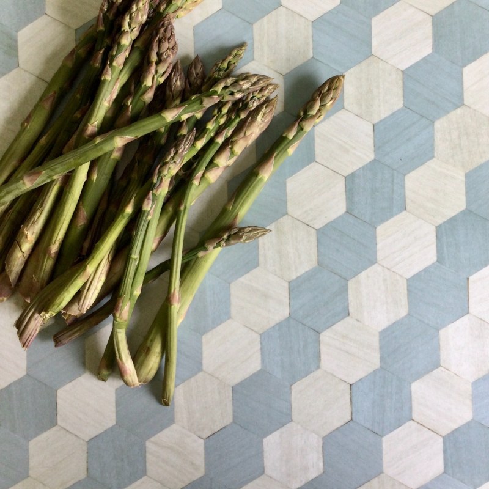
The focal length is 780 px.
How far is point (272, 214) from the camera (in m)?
0.48
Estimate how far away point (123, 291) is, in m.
0.45
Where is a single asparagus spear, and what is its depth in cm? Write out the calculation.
Position in the image: (235, 215)
Endpoints: (137, 371), (340, 76)
Apparent size = √((340 - 137)² + (371 - 76)²) = 358 px
Physical size ≈ 21.5 cm
Depth = focal length · physical size / apparent size = 780 · 21.5 / 358 = 46.8 cm
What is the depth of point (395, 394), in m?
0.48
